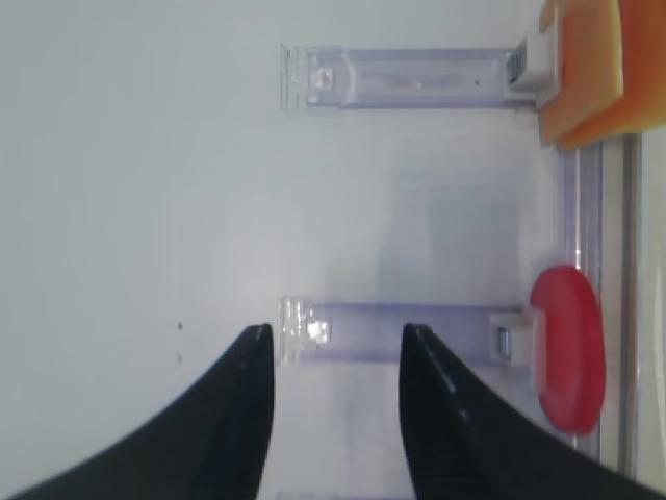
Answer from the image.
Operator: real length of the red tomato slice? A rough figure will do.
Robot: 79 millimeters
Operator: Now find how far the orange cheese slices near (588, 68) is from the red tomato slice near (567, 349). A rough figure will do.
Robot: 132 millimeters
